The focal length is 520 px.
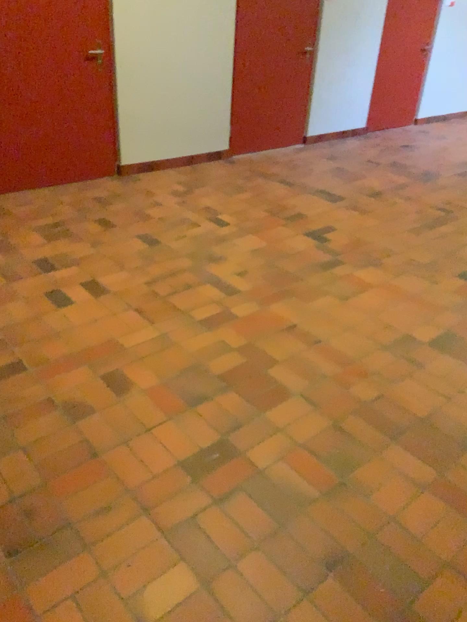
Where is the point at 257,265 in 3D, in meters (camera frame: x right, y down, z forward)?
(0.16, -0.25, 3.29)

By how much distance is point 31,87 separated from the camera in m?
3.91

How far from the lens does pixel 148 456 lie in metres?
1.86

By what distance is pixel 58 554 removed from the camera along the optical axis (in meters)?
1.52

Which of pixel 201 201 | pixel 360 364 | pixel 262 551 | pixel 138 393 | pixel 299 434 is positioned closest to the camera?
pixel 262 551

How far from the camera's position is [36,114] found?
4.02 m

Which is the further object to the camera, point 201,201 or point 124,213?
point 201,201

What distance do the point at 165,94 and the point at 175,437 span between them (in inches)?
142

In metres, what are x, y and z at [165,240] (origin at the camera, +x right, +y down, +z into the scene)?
(-0.45, -0.43, 3.53)

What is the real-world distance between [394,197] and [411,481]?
10.8ft

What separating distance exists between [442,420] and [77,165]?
356 cm

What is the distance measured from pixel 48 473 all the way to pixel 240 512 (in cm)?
66

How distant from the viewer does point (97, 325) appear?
259cm

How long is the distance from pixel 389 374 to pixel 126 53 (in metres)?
3.40

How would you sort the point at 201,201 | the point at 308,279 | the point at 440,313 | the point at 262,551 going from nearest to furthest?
1. the point at 262,551
2. the point at 440,313
3. the point at 308,279
4. the point at 201,201

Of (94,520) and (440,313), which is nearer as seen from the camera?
(94,520)

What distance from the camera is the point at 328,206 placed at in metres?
4.36

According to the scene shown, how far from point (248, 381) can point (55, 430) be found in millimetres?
809

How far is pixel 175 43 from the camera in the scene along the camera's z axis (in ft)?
14.7

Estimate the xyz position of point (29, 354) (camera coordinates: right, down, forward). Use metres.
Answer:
(-0.92, 0.23, 2.35)

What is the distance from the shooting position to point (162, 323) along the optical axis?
264 cm

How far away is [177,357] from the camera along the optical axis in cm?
240
